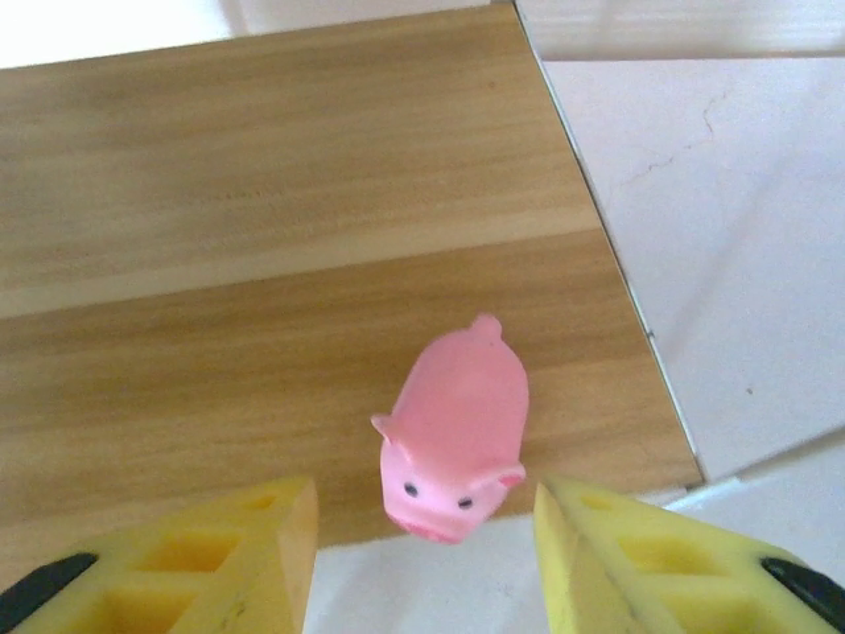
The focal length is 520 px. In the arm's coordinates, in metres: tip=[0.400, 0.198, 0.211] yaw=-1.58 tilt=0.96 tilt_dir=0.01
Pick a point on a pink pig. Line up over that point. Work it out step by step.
Pink pig: at (453, 428)
Going straight down, the gripper lands at: (428, 513)
Error right in the image ≈ 0.005 m
Error up in the image ≈ 0.017 m
Image right, in the arm's axes = (cos(yaw), sin(yaw)) = (cos(-1.58), sin(-1.58)) = (-0.009, -1.000)
Image up, in the arm's axes = (-sin(yaw), cos(yaw)) = (1.000, -0.009)
Move = error right · image right + error up · image up = 0.005 · (-0.009, -1.000) + 0.017 · (1.000, -0.009) = (0.017, -0.005) m
New position = tip + move = (0.400, 0.198) + (0.017, -0.005) = (0.417, 0.193) m
Distance to move = √(0.017² + (-0.005)²) = 0.018 m
Already lined up (within 0.02 m)? 0.018 < 0.02, so yes
